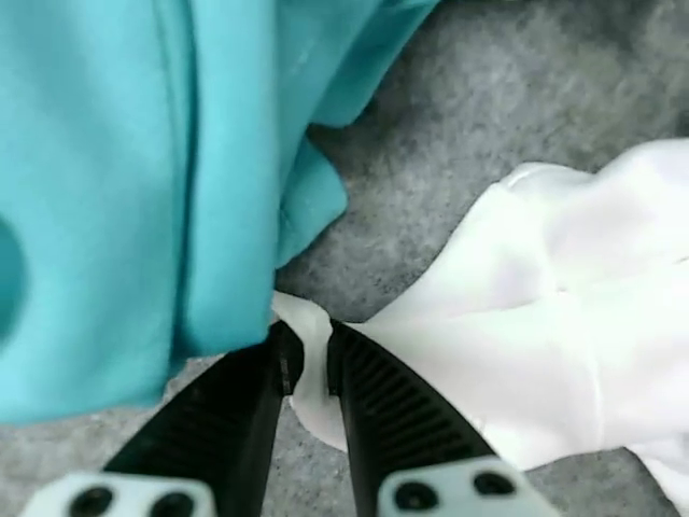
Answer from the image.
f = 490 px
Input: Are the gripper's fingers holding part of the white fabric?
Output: Yes, a fold of the white fabric is between the gripper's fingers.
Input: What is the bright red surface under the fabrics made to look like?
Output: It's mottled grey, not red.
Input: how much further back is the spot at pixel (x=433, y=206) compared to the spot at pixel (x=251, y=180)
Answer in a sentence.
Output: Depth difference is 5.0 cm.
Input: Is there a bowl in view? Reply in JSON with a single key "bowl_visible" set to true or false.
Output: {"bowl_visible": false}
